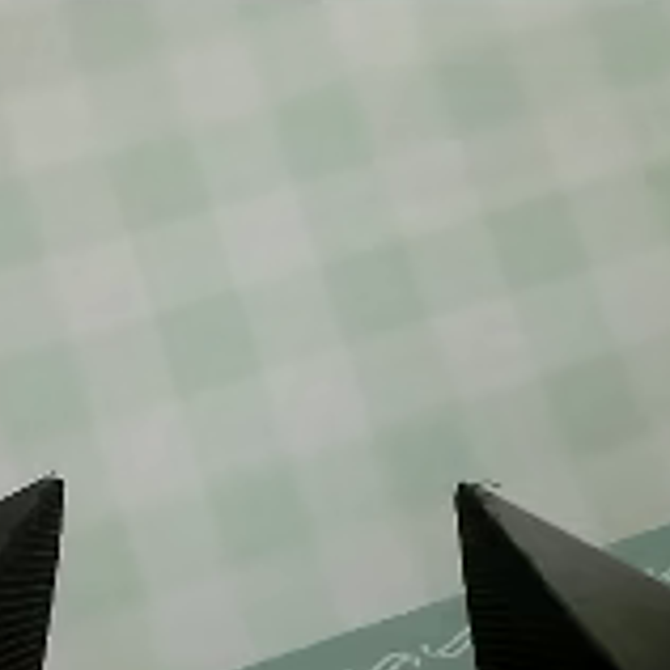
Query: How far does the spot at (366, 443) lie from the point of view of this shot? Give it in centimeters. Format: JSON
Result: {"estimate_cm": 43.5}
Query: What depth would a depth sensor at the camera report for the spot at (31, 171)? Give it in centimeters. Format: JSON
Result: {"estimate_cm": 44.4}
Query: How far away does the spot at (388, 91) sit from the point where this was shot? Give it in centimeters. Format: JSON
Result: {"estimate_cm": 46.6}
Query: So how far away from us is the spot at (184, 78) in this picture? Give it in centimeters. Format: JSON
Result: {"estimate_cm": 45.8}
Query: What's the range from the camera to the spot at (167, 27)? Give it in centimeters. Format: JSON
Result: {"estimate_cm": 46.0}
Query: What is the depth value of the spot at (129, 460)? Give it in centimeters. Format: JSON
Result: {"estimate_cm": 42.3}
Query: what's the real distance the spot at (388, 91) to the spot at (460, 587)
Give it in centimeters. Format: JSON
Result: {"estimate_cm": 22.1}
